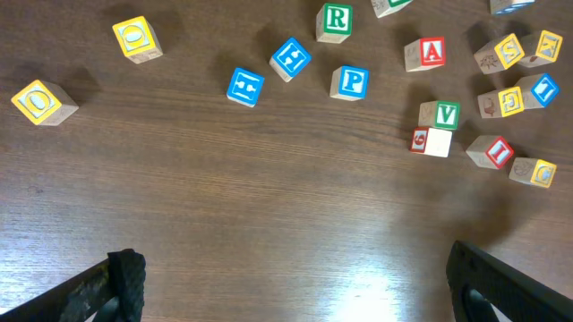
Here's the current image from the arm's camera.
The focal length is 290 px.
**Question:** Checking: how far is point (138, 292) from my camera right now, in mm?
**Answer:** Roughly 86 mm.

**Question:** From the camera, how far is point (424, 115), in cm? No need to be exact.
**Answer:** 35 cm, roughly.

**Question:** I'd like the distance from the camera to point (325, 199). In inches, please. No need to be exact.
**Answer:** Its depth is about 14 in.

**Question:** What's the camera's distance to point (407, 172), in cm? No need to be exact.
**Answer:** Point (407, 172) sits about 36 cm away.

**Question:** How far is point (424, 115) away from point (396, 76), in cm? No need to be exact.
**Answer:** That's roughly 6 cm.

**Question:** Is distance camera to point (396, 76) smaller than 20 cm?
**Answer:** no

